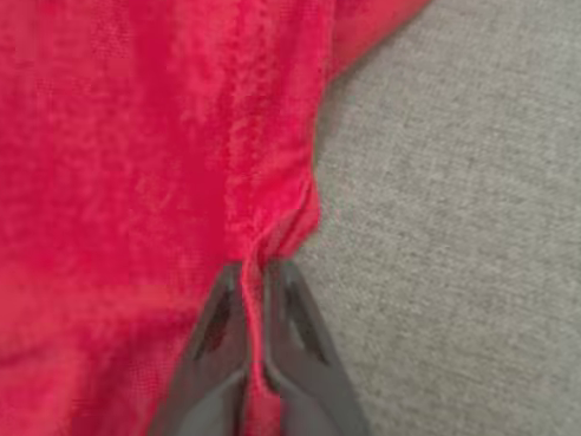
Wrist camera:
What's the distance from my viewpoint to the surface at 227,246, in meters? Close to 0.102 m.
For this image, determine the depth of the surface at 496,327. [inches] That's 3.8 in.
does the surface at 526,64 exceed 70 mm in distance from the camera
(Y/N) Y
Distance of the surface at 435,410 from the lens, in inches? I'd say 3.6 in.
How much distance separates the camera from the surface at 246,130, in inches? I'd estimate 4.0 in.
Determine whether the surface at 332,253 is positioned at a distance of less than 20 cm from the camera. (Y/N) Y
